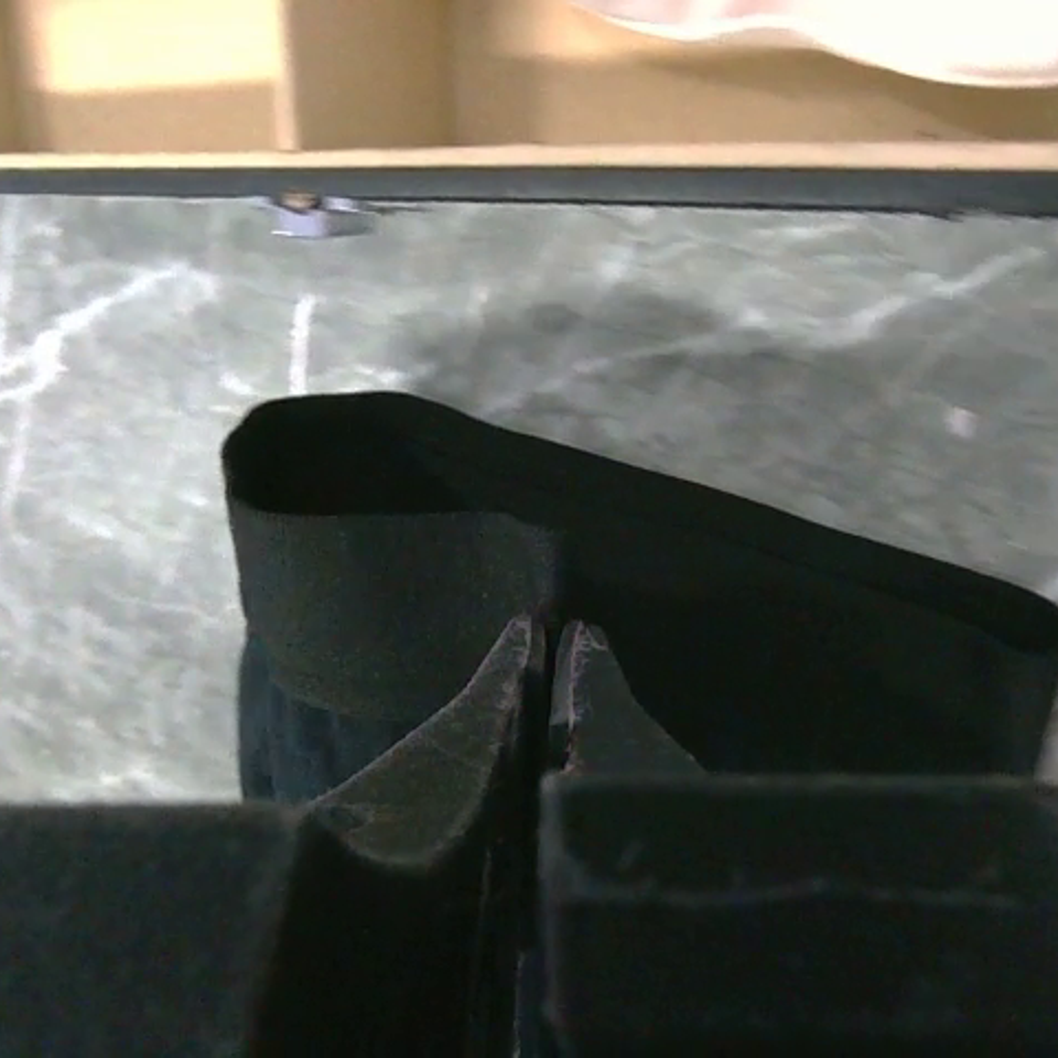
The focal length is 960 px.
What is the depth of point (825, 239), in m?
0.175
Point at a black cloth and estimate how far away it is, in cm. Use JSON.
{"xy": [827, 651], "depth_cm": 18.9}
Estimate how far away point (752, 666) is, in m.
0.197
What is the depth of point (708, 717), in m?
0.203
